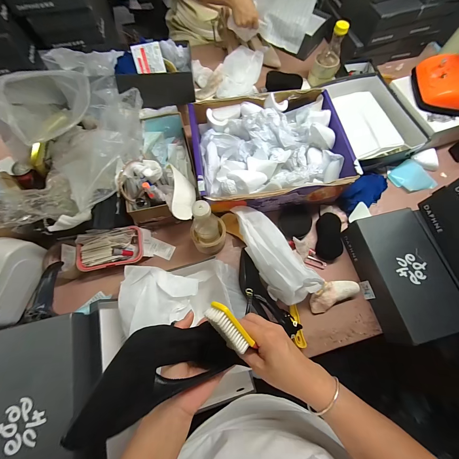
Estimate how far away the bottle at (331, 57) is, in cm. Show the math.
Edges: (346, 20), (314, 87)
Real size ≈ 25.2 cm
Apparent size = sqrt((346 - 314)^2 + (87 - 20)^2) = 74 px
Focal length ≈ 230 px
Distance = focal length * real size / apparent size = 230 * 25.2 / 74 = 78.3 cm
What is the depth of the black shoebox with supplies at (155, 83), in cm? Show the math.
Edges: (115, 75), (192, 75)
Real size ≈ 22.0 cm
Apparent size = 192 - 115 = 77 px
Distance = focal length * real size / apparent size = 230 * 22.0 / 77 = 65.7 cm
